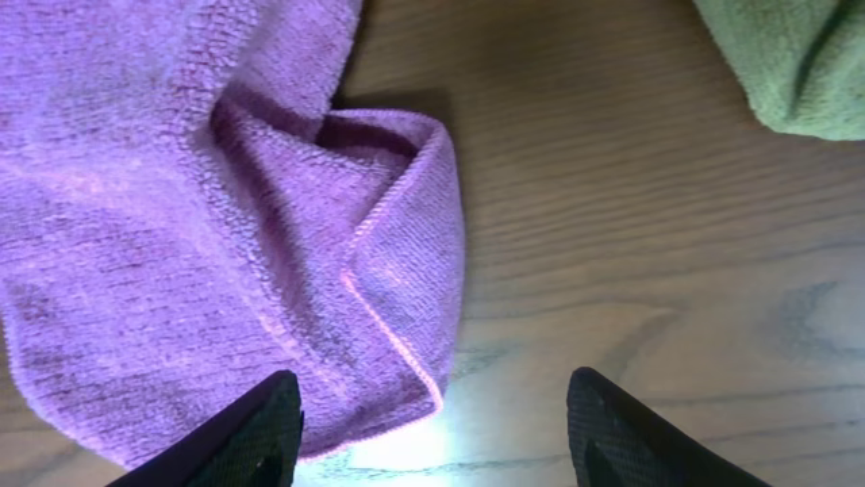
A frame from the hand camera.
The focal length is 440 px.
[request] What's the straight-line gap from fingertip to the green cloth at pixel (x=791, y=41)?
(A) 19.6 centimetres
(B) 27.9 centimetres
(C) 39.8 centimetres
[reply] (A)
